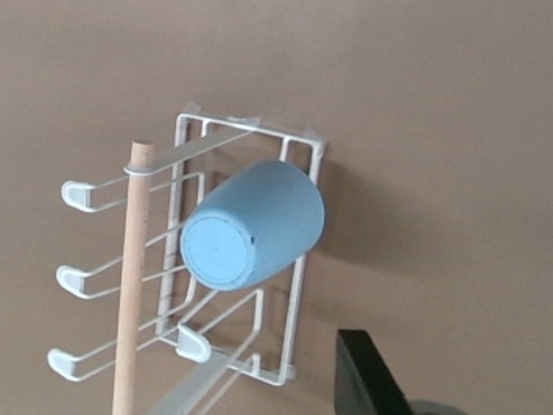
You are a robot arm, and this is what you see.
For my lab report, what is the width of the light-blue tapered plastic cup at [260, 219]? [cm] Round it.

7 cm

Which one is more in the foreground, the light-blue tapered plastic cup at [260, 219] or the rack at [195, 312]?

The light-blue tapered plastic cup

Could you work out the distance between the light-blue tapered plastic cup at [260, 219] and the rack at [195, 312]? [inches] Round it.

10 in

